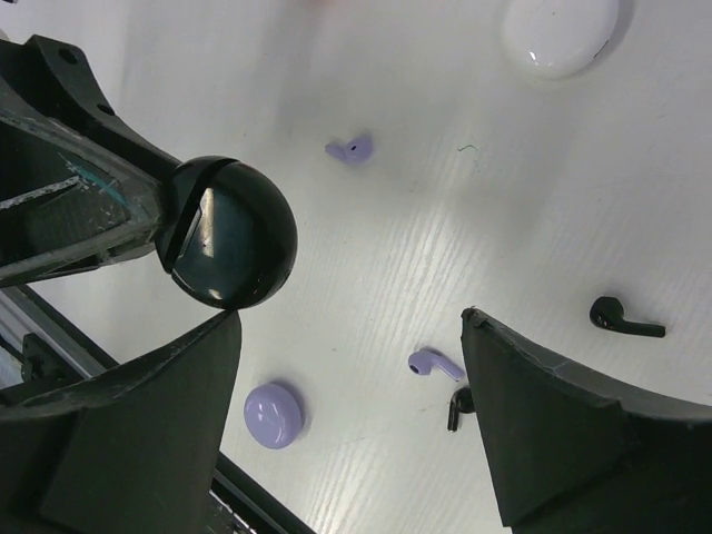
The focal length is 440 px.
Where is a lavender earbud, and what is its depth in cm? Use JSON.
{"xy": [357, 150], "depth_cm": 26.1}
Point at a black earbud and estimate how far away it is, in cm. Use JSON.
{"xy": [606, 312], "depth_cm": 20.7}
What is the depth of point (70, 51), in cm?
19.1
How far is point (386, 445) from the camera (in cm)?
29.2
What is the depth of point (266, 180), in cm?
13.6
